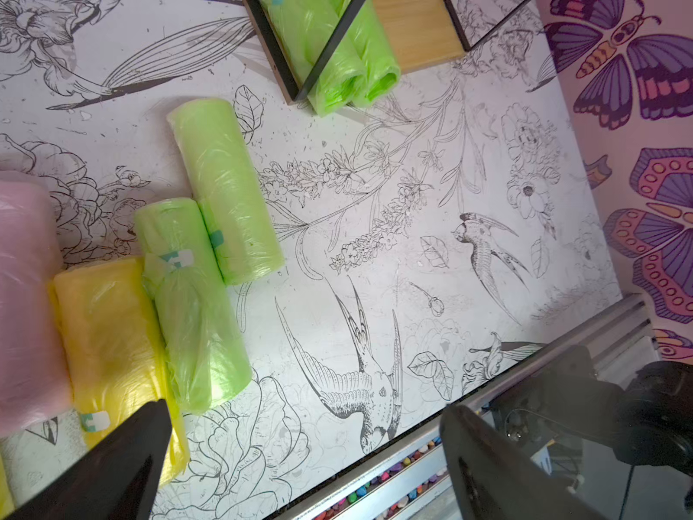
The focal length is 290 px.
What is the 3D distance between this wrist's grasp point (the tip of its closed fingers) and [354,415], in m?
0.209

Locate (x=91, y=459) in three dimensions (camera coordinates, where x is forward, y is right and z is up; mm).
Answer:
(62, -60, -44)

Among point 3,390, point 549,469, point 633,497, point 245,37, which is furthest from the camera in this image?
point 633,497

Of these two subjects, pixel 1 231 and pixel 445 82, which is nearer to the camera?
pixel 1 231

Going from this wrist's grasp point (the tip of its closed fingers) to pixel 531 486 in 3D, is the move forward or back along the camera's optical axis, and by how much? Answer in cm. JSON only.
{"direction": "back", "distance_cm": 2.7}

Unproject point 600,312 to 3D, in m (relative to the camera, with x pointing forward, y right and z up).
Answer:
(0.515, 0.391, -0.076)

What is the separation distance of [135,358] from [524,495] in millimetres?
193

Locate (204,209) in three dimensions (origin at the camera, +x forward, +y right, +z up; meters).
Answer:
(0.206, -0.108, 0.035)

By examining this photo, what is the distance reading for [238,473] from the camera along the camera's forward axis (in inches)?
8.89

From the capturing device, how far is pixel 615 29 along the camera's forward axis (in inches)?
20.67

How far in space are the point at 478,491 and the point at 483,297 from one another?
332mm

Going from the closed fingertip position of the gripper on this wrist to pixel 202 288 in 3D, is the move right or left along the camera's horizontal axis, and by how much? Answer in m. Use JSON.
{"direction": "left", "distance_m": 0.085}

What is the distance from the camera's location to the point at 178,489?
0.204 metres

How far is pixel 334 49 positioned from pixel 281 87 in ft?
0.262

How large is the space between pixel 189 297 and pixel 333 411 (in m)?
0.169

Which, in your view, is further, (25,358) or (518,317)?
(518,317)

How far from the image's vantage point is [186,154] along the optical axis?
0.204 meters

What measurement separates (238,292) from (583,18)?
2.344 ft

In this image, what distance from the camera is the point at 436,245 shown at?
0.364 meters

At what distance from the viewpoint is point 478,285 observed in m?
0.389

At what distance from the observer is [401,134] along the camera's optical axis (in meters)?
0.359

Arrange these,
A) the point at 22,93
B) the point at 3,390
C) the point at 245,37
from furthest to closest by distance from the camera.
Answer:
the point at 245,37
the point at 22,93
the point at 3,390

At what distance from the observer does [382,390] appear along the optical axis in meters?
0.301

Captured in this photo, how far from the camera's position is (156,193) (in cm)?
22.0

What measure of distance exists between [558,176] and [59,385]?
645 mm

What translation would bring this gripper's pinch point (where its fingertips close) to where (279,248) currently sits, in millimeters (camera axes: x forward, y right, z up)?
(130, -42, 58)

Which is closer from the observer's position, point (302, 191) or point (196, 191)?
point (196, 191)
